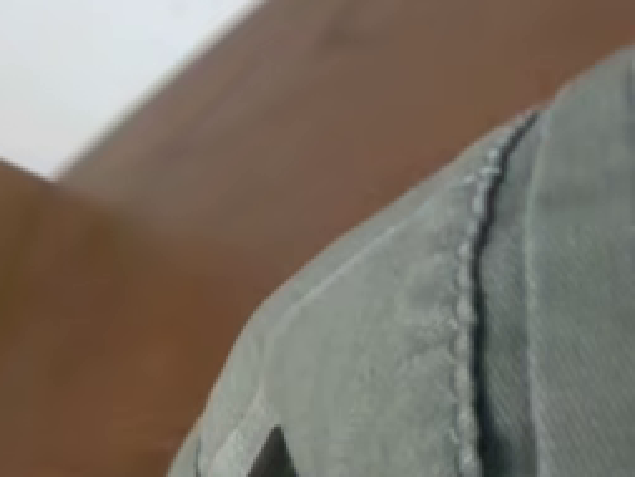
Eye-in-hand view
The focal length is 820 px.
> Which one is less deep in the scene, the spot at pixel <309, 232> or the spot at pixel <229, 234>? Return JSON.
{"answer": "spot at pixel <309, 232>"}
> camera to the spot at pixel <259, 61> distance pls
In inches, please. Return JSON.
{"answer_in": 22.7}
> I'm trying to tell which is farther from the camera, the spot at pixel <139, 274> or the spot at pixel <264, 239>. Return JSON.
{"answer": "spot at pixel <139, 274>"}
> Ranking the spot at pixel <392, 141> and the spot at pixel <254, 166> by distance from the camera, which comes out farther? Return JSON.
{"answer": "spot at pixel <254, 166>"}
